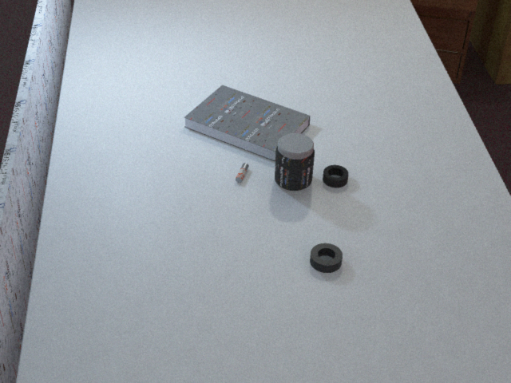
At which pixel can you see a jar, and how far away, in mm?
(295, 162), 1608 mm

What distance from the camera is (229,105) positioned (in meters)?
1.840

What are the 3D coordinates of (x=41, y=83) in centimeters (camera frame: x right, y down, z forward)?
(-46.1, -23.3, 178.5)

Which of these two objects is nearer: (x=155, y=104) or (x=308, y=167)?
(x=308, y=167)

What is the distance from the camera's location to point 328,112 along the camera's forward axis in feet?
6.166

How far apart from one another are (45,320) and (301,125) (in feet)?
2.329

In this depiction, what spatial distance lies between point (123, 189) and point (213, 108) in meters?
0.305

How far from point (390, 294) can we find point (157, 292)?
1.334 ft

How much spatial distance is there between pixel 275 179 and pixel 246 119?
0.651 feet

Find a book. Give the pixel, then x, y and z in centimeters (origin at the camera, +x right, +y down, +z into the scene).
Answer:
(245, 121), at (-2.2, -15.1, 179.5)

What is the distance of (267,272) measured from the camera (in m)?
1.483

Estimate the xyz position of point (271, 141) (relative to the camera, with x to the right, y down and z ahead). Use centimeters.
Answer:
(3.3, -10.5, 174.2)

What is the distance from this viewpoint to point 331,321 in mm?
1399

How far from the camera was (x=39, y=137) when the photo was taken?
173.6 centimetres

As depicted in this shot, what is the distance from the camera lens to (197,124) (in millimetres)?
1793

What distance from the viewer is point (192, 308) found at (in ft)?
4.632

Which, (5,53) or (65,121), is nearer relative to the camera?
(65,121)

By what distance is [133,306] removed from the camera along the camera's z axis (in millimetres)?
1412

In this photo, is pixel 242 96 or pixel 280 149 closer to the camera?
pixel 280 149
